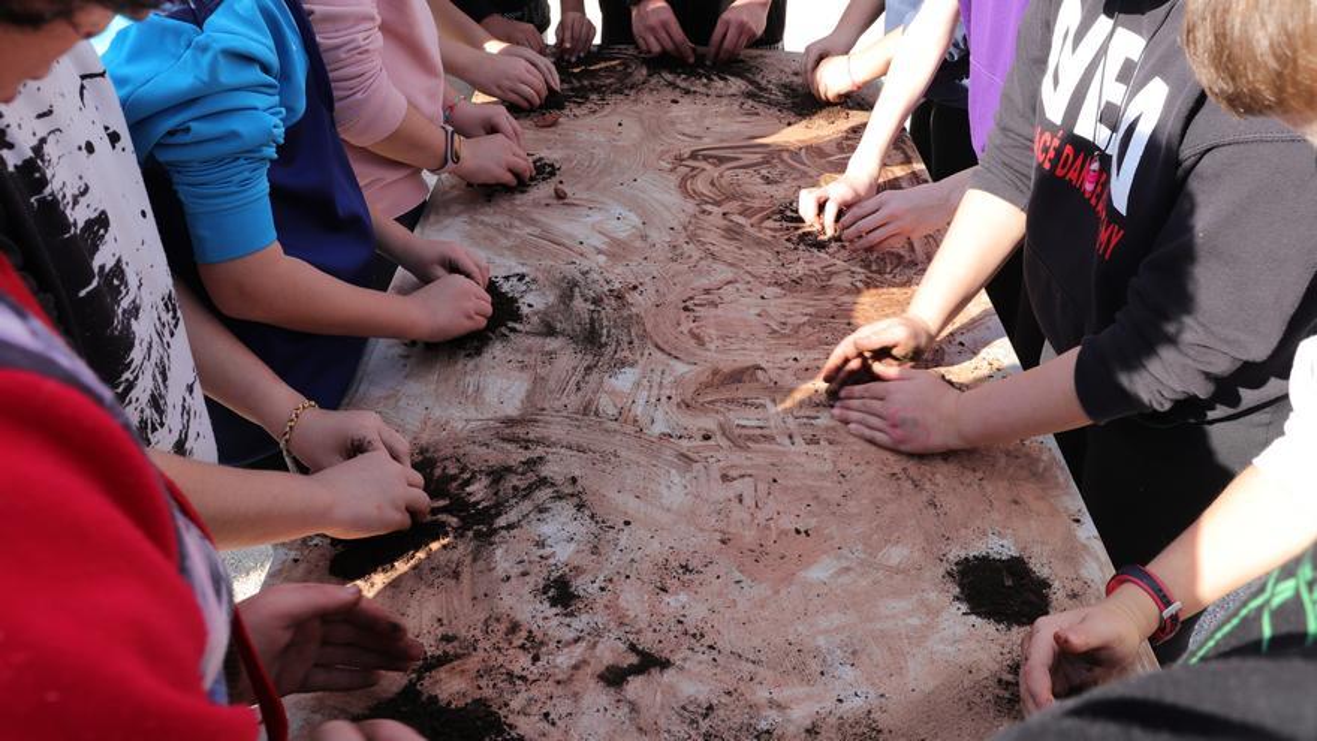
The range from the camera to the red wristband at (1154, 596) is 98.8cm.
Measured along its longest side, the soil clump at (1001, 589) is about 8.5cm.
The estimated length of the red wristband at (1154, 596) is 6.2cm.
